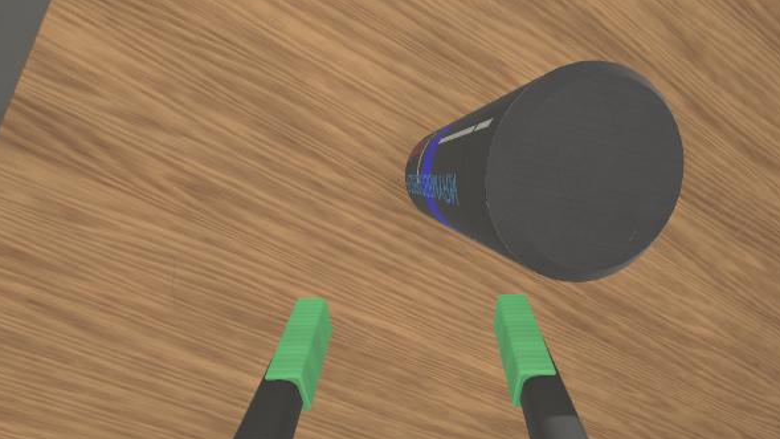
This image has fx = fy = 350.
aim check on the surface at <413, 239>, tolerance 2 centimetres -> No.
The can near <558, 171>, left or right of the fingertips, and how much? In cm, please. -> Best guess: 3.3 centimetres to the right.
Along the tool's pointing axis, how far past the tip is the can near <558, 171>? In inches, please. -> Roughly 0.5 inches ahead of the tips.
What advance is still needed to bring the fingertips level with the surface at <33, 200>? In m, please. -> The surface at <33, 200> is 0.095 metres ahead.
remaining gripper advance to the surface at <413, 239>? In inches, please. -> Approx. 4.6 inches.
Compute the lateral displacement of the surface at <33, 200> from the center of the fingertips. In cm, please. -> From here, 18.9 centimetres to the left.
